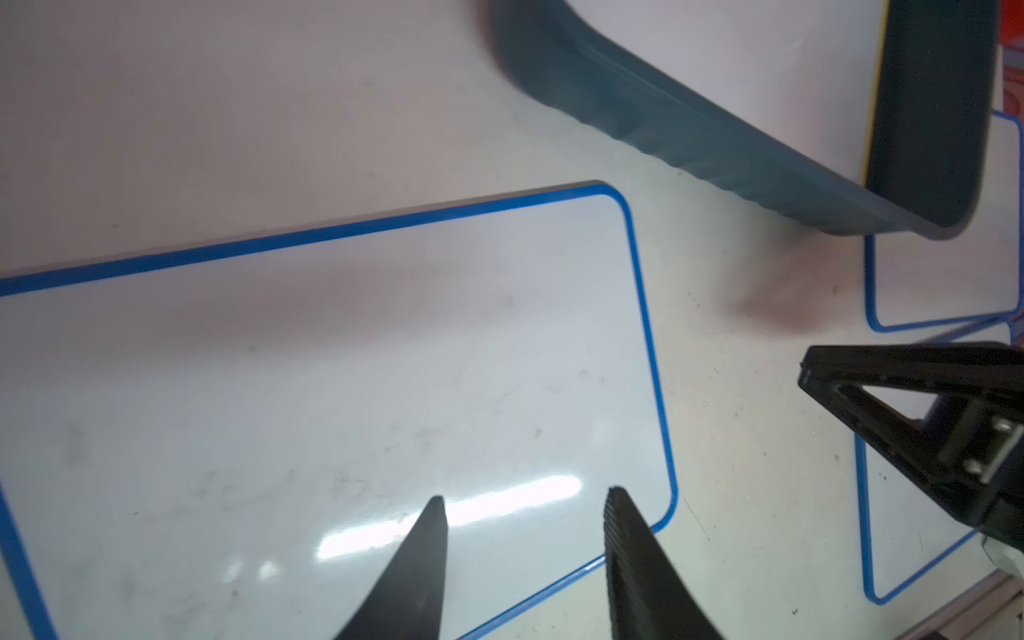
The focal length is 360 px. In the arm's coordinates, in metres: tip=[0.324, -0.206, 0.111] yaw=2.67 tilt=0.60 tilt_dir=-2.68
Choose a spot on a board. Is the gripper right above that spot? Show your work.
Board: at (332, 361)
Spot straight below the gripper: (441, 420)
Error right in the picture ~ -0.050 m
Error up in the picture ~ 0.030 m
Picture right, in the arm's axes = (cos(yaw), sin(yaw)) = (cos(2.67), sin(2.67)) = (-0.891, 0.454)
Picture up, in the arm's axes = (-sin(yaw), cos(yaw)) = (-0.454, -0.891)
Move = error right * picture right + error up * picture up = -0.050 * (-0.891, 0.454) + 0.030 * (-0.454, -0.891) = (0.031, -0.049) m
Goal = tip + move = (0.324, -0.206) + (0.031, -0.049) = (0.355, -0.255) m
Distance to move = sqrt(0.031**2 + (-0.049)**2) = 0.058 m
Lined up (within 0.02 m)? 0.058 >= 0.02, so no
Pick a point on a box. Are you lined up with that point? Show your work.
Box: at (692, 127)
Spot straight below the gripper: (441, 420)
Error right in the picture ~ 0.114 m
Error up in the picture ~ 0.138 m
Picture right, in the arm's axes = (cos(yaw), sin(yaw)) = (cos(2.67), sin(2.67)) = (-0.891, 0.454)
Picture up, in the arm's axes = (-sin(yaw), cos(yaw)) = (-0.454, -0.891)
Move = error right * picture right + error up * picture up = 0.114 * (-0.891, 0.454) + 0.138 * (-0.454, -0.891) = (-0.164, -0.071) m
Goal = tip + move = (0.324, -0.206) + (-0.164, -0.071) = (0.160, -0.277) m
Distance to move = sqrt((-0.164)**2 + (-0.071)**2) = 0.179 m
Lined up (within 0.02 m)? 0.179 >= 0.02, so no
